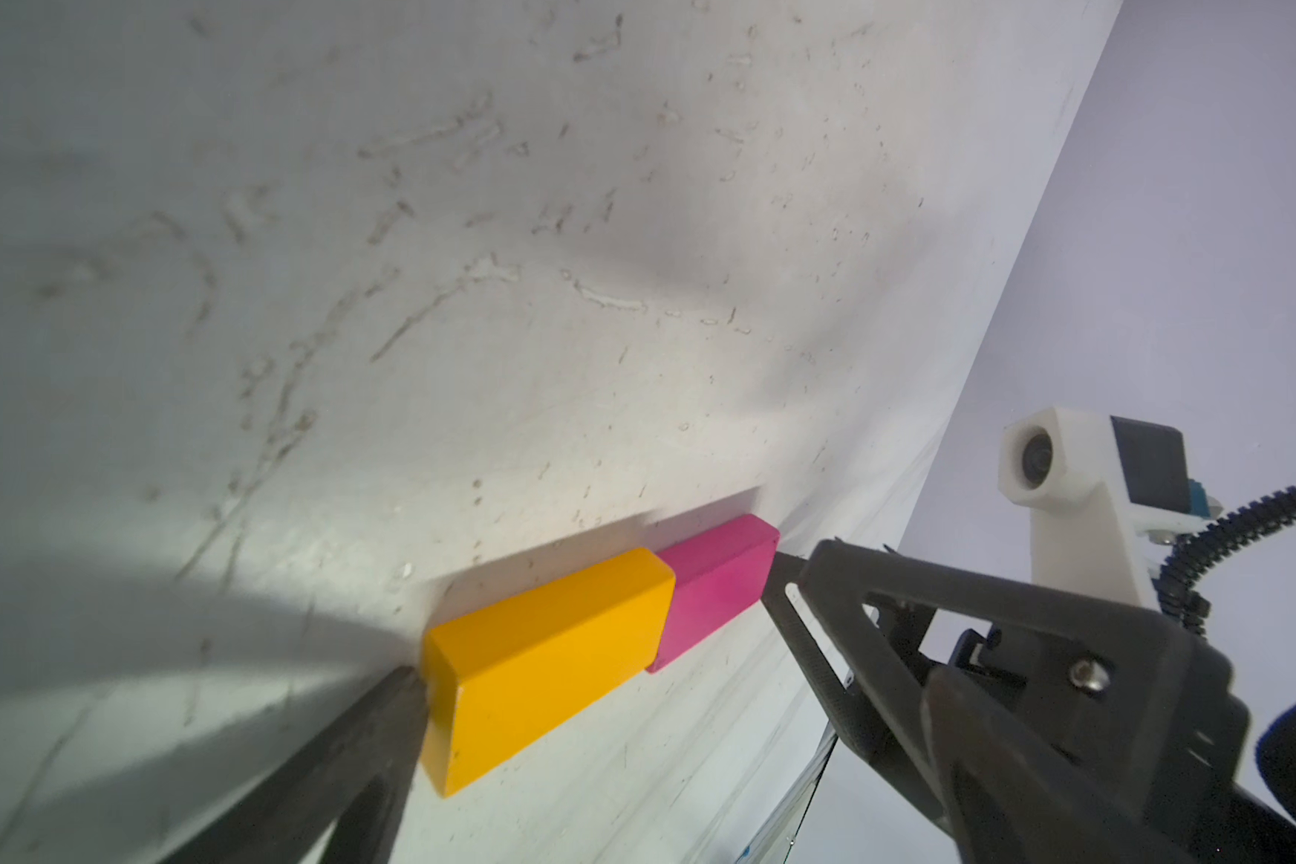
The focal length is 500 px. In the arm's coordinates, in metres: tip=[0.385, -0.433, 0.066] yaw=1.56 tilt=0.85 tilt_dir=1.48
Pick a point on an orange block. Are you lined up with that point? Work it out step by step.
Orange block: pixel (550, 660)
Where the gripper would land, going straight down: (583, 607)
Error right in the picture ≈ -0.011 m
Error up in the picture ≈ -0.004 m
Picture right, in the arm's axes = (cos(yaw), sin(yaw)) = (cos(1.56), sin(1.56)) = (0.011, 1.000)
Picture up, in the arm's axes = (-sin(yaw), cos(yaw)) = (-1.000, 0.011)
Move = error right × picture right + error up × picture up = -0.011 × (0.011, 1.000) + (-0.004) × (-1.000, 0.011) = (0.004, -0.011) m
Goal = tip + move = (0.385, -0.433) + (0.004, -0.011) = (0.389, -0.444) m
Length of the move = √(0.004² + (-0.011)²) = 0.012 m
Lined up (within 0.02 m)? 0.012 < 0.02, so yes
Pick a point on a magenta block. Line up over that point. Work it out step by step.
Magenta block: pixel (715, 582)
Where the gripper would land, going straight down: (583, 607)
Error right in the picture ≈ 0.045 m
Error up in the picture ≈ -0.029 m (measured parallel to the ground, though from here the point appears above the landing spot)
Picture right, in the arm's axes = (cos(yaw), sin(yaw)) = (cos(1.56), sin(1.56)) = (0.011, 1.000)
Picture up, in the arm's axes = (-sin(yaw), cos(yaw)) = (-1.000, 0.011)
Move = error right × picture right + error up × picture up = 0.045 × (0.011, 1.000) + (-0.029) × (-1.000, 0.011) = (0.029, 0.045) m
Goal = tip + move = (0.385, -0.433) + (0.029, 0.045) = (0.414, -0.388) m
Length of the move = √(0.029² + 0.045²) = 0.054 m
Already lined up (within 0.02 m)? 0.054 ≥ 0.02, so no
